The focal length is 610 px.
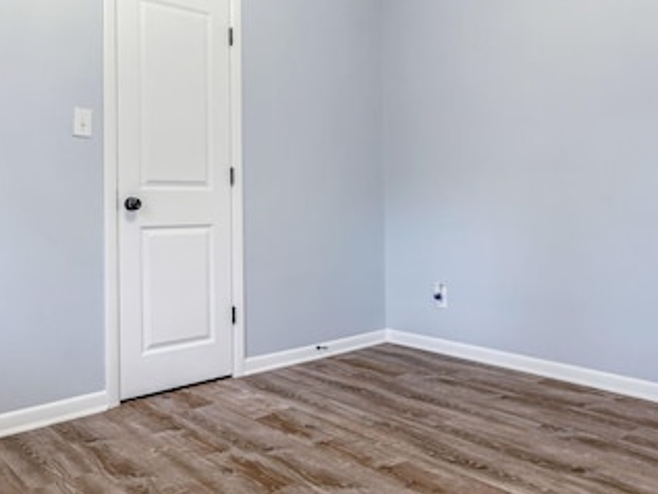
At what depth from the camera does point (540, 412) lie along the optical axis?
275 centimetres

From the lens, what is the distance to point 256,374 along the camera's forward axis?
3.49 metres

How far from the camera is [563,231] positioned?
126 inches

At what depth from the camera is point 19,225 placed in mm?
2689

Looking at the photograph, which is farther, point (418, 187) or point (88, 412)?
point (418, 187)

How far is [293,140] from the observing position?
368cm

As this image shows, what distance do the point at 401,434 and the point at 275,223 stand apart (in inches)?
60.9

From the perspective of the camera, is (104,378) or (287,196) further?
(287,196)

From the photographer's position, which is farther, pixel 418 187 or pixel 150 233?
pixel 418 187

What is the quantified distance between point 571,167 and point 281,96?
5.59 ft

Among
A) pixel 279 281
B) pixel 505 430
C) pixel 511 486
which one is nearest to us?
pixel 511 486

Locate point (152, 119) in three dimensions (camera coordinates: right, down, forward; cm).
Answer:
(-87, -64, 308)

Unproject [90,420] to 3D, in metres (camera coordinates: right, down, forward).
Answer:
(-1.05, 0.76, 2.83)

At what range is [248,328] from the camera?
11.5 ft

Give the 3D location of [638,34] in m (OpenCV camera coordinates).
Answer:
(1.51, -1.04, 2.83)

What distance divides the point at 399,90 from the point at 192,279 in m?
1.89

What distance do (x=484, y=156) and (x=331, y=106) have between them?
3.38 ft

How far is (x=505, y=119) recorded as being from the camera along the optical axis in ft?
11.3

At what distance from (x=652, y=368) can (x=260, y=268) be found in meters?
2.12

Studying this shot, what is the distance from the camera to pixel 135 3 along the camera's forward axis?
9.85 feet

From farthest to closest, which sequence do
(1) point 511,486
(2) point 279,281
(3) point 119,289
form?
(2) point 279,281
(3) point 119,289
(1) point 511,486

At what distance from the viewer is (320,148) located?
12.6 feet

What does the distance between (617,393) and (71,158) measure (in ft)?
9.29
